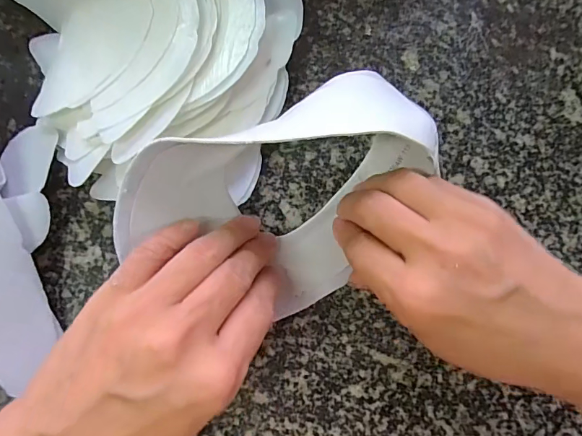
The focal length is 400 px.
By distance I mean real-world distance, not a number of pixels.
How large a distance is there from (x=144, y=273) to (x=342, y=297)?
111 mm

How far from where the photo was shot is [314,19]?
0.821ft

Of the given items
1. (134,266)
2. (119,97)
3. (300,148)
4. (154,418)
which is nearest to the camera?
(154,418)

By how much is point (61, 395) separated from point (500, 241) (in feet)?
0.56

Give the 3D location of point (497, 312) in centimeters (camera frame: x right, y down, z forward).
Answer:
(7.7, 3.5, 15.1)

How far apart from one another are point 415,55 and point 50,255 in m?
0.24

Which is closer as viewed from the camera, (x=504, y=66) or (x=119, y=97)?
(x=119, y=97)

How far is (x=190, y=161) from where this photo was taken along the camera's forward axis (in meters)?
0.18

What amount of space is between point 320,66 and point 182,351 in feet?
0.60

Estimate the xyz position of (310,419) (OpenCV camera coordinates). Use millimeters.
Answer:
(10, 107, 216)

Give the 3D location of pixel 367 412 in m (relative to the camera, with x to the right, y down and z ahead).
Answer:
(0.041, 0.105, 0.217)

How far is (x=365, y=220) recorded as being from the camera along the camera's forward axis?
0.589ft

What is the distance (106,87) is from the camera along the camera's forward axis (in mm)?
205

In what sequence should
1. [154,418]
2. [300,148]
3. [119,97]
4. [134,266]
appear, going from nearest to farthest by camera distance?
1. [154,418]
2. [134,266]
3. [119,97]
4. [300,148]

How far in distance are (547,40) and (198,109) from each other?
22.2 centimetres

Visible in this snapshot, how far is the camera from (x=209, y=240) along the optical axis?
0.18 meters

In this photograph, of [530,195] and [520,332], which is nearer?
[520,332]

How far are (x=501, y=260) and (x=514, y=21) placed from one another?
183 millimetres

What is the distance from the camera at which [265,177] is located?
0.23 meters

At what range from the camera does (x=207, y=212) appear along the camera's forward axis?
0.654 feet

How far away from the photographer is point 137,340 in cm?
13.8

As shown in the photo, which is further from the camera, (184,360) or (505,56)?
(505,56)

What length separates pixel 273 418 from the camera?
8.47 inches
